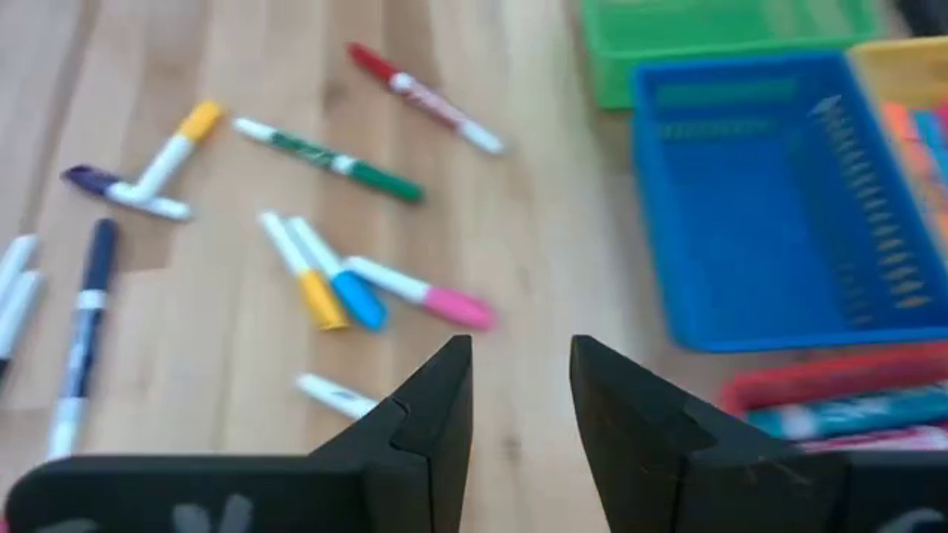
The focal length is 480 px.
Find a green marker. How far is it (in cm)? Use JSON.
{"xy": [307, 150], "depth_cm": 29.9}
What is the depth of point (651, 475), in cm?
6.7
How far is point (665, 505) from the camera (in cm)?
6.3
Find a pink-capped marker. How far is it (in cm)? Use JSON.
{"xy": [459, 308], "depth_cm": 25.2}
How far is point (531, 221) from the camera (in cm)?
28.2
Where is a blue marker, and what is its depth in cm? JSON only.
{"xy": [363, 305], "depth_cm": 25.6}
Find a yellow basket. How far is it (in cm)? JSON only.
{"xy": [899, 65], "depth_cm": 25.4}
